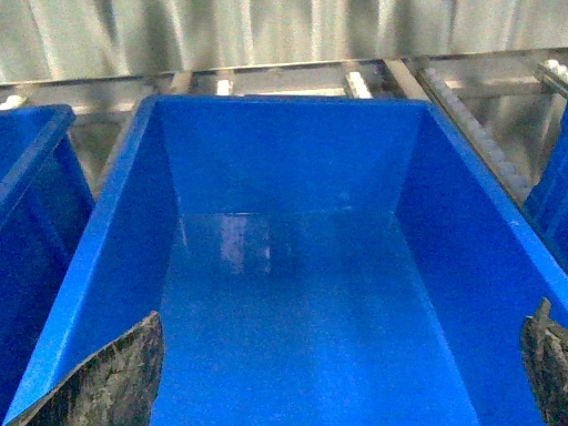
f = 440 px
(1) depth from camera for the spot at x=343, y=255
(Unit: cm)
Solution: 58.4
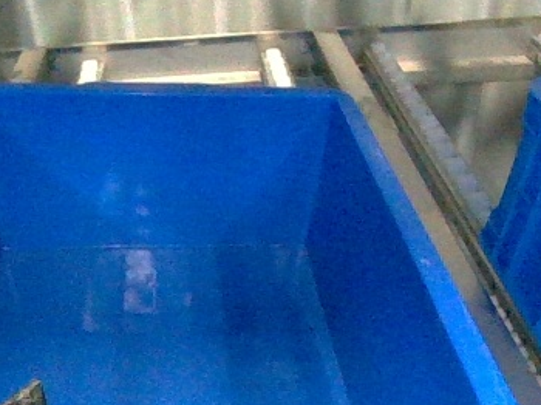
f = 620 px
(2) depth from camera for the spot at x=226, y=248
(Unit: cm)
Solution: 64.9
